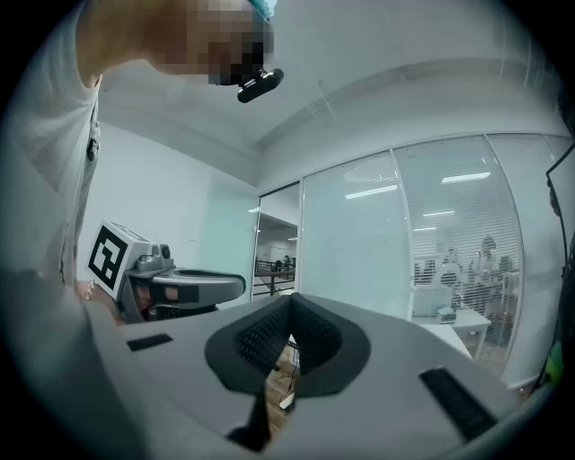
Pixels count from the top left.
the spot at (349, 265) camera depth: 110.5 centimeters.
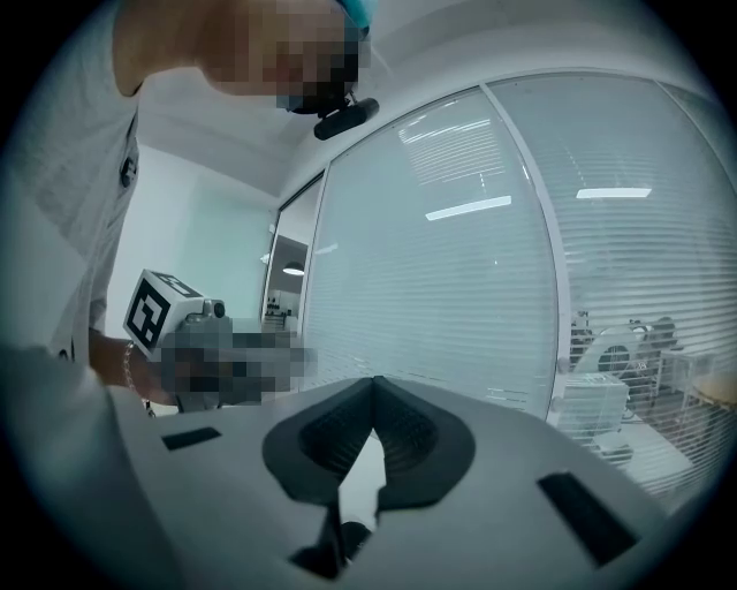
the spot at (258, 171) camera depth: 140.8 centimeters.
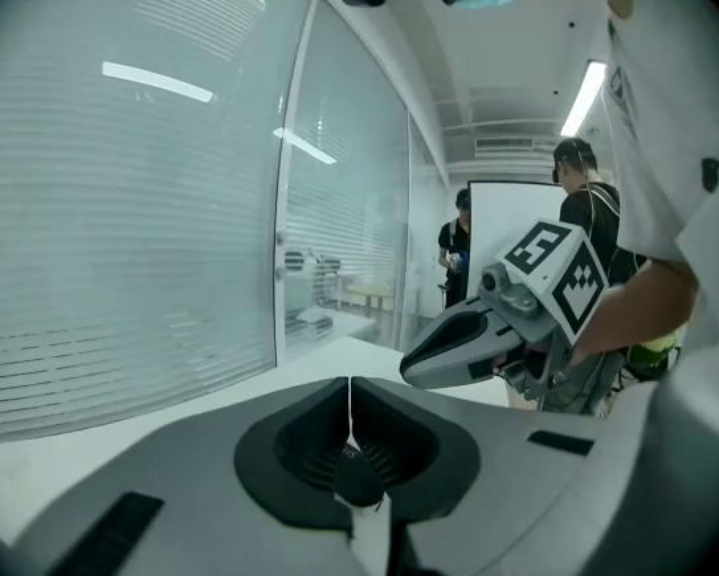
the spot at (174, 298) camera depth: 32.4 centimeters.
